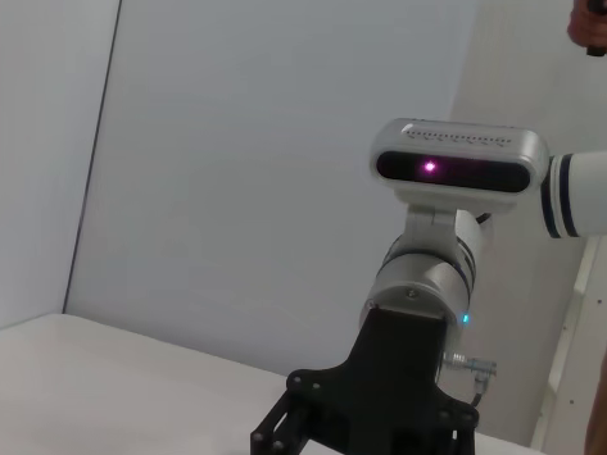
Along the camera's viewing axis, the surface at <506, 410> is 1898 millimeters out.
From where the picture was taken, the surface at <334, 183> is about 897 millimeters away.
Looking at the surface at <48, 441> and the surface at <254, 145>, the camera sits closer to the surface at <48, 441>.
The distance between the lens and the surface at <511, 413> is 1897 millimeters.
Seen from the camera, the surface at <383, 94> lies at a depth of 887 millimeters.
